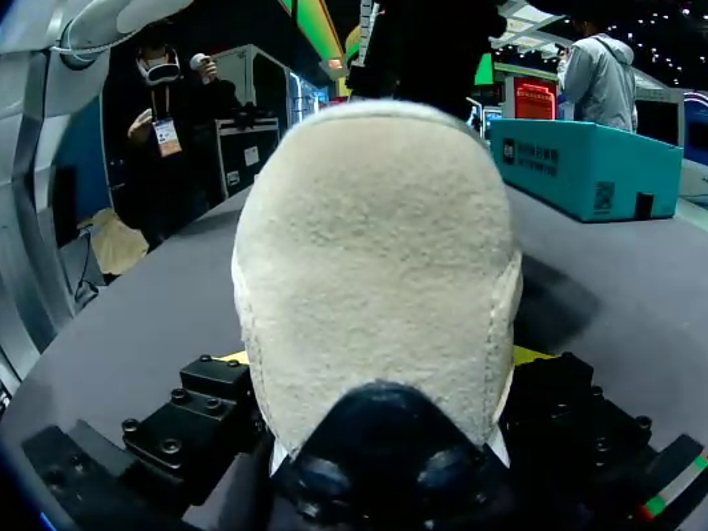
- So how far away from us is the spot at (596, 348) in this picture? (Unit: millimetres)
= 120
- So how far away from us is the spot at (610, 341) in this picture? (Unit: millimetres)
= 119
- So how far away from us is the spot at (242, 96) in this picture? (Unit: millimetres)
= 4067
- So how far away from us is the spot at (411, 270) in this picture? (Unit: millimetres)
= 55
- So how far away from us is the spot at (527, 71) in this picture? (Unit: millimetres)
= 4690
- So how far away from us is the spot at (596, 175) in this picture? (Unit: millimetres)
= 254
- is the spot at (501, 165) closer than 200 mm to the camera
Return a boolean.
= false
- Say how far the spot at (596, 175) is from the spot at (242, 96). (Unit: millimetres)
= 5287
